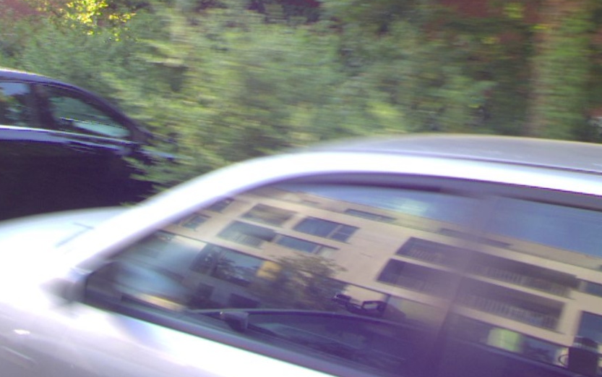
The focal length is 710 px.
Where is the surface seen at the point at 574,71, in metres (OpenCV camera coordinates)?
(1.95, -0.81, 5.16)

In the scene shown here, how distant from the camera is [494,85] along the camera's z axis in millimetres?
6587

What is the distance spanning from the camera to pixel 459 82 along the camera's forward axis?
19.0 feet

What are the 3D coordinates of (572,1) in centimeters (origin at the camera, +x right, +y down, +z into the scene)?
(194, -129, 512)

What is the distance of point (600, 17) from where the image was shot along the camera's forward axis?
6689 mm

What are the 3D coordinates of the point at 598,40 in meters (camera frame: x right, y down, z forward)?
(2.86, -1.38, 6.95)

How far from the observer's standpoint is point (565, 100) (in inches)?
204

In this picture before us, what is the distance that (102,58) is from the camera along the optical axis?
33.8 feet

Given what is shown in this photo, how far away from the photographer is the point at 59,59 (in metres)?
9.56

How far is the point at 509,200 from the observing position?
160 cm

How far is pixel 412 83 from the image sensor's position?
5.73 meters

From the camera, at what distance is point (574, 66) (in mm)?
5178
